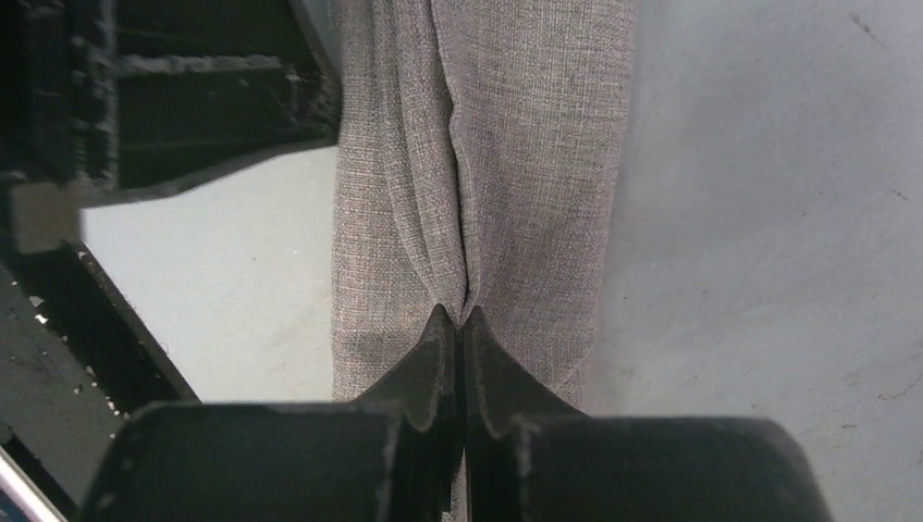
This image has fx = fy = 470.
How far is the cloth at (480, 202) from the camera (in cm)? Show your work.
True size ≈ 8.6 cm
Edges: (335, 202), (611, 203)
Apparent size = √((611 − 335)² + (203 − 202)²) = 276 px
Distance from the camera = focal length × true size ÷ apparent size = 470 × 8.6 ÷ 276 = 14.6 cm
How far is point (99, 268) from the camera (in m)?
0.161
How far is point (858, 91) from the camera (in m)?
0.154
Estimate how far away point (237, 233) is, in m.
0.158
